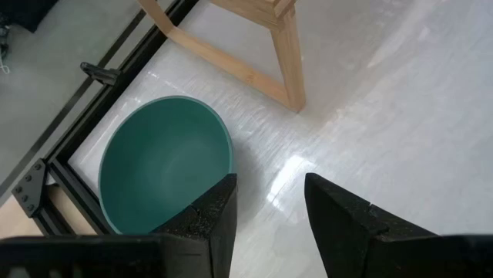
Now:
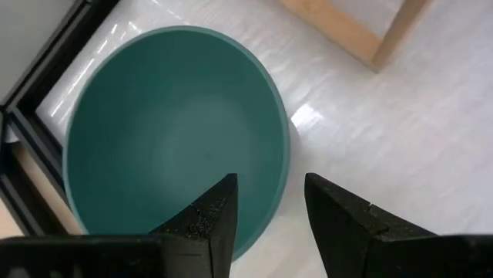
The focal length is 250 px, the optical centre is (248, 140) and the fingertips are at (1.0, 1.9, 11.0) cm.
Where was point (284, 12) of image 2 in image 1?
[237, 82]
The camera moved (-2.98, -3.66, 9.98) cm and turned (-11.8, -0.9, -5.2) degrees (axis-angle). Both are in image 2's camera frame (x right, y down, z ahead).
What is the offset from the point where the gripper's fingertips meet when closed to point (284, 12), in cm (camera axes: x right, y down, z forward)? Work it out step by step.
In image 1: (237, 82)
Lens distortion: small
Corrected for the turn = (237, 82) rotated by (11.8, 0.9, 5.2) degrees = (248, 24)
Shift in x = 248 - 284 = -36 px
Pixels from centre = 248 - 248 = 0 px
Depth = (focal length * move right - pixels from centre * move ahead) / shift = (250 * (-2.98) - 0 * 9.98) / (-36) = (-745 - 0) / (-36) = -745 / (-36) = 20.7 cm
Right of the camera = (x - centre x) * depth / focal length = (284 - 248) * 20.7 / 250 = 3.0 cm
Down from the camera = (y - centre y) * depth / focal length = (12 - 140) * 20.7 / 250 = -10.6 cm
Offset = (right, down, depth) - fingertips = (3.0, -10.6, 20.7) - (1.0, 1.9, 11.0) = (2.0, -12.5, 9.7) cm
Between the fingers? no
